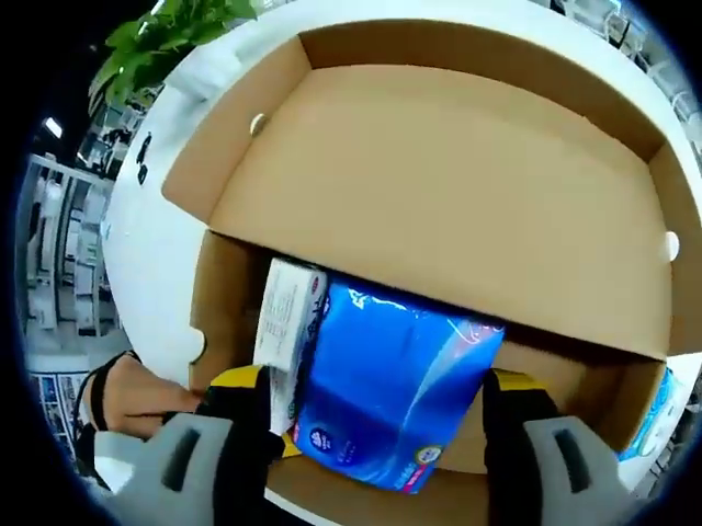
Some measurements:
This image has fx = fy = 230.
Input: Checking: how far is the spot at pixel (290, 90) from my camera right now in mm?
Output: Approx. 127mm
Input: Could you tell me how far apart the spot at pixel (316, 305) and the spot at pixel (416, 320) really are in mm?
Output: Approx. 54mm
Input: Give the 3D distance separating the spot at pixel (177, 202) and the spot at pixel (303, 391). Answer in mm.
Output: Approx. 134mm
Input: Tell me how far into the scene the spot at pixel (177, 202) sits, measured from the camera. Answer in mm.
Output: Approx. 91mm
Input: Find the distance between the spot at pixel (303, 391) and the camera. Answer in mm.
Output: Approx. 123mm
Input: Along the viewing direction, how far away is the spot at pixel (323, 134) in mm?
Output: Approx. 109mm
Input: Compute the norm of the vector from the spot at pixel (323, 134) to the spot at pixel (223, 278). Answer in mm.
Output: Approx. 108mm
